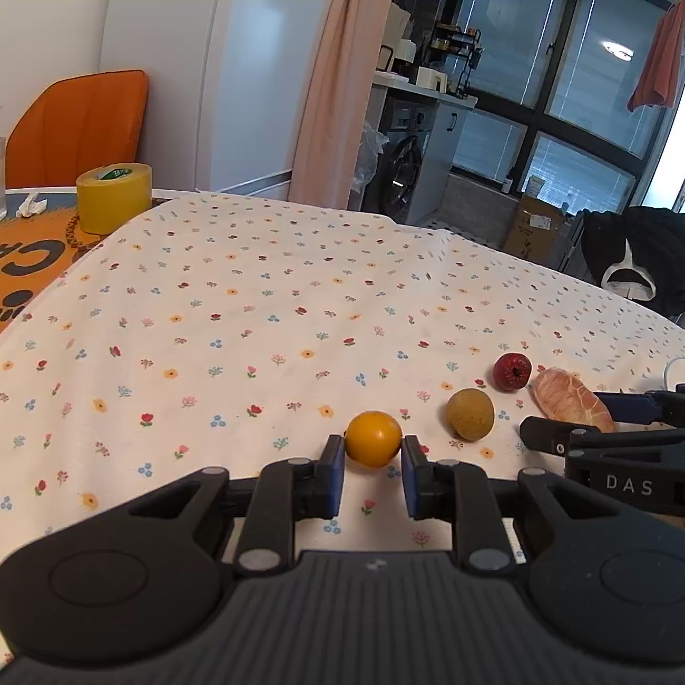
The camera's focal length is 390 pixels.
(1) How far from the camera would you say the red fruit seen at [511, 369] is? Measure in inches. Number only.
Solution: 9.2
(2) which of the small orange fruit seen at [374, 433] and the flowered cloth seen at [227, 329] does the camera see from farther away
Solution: flowered cloth
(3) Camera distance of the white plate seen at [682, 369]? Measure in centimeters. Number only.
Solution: 25.9
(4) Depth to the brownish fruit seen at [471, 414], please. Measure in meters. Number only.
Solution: 0.193
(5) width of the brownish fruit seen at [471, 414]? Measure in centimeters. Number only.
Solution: 2.4
